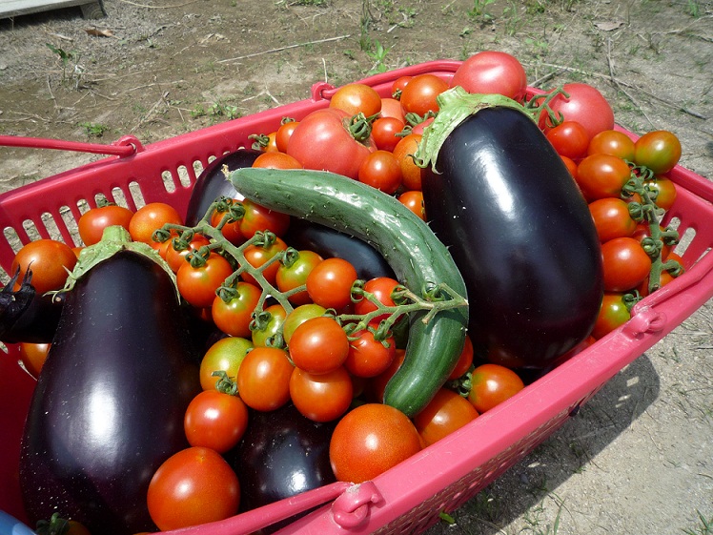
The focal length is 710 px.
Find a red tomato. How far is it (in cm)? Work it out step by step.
Pixel: (193, 489)
Edges: (148, 505), (234, 474)
Span in the image = √((234 - 148)² + (505 - 474)²) = 91 px
Real span ≈ 4.5 cm
Depth = focal length · real span / span in the image = 710 · 4.5 / 91 = 35.1 cm
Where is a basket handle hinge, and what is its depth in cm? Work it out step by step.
Pixel: (356, 504)
Edges: (336, 522), (376, 485)
Span in the image = √((376 - 336)² + (522 - 485)²) = 54 px
Real span ≈ 2.3 cm
Depth = focal length · real span / span in the image = 710 · 2.3 / 54 = 30.2 cm
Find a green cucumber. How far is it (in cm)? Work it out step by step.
Pixel: (394, 248)
Edges: (304, 170), (455, 364)
Span in the image = √((455 - 304)² + (364 - 170)²) = 246 px
Real span ≈ 13.5 cm
Depth = focal length · real span / span in the image = 710 · 13.5 / 246 = 39.0 cm
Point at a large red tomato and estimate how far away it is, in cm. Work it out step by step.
Pixel: (329, 143)
Edges: (293, 133), (368, 154)
Span in the image = √((368 - 293)² + (154 - 133)²) = 78 px
Real span ≈ 5.0 cm
Depth = focal length · real span / span in the image = 710 · 5.0 / 78 = 45.5 cm
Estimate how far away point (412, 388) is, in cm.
36.7
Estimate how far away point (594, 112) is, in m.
0.504
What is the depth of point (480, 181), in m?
0.386
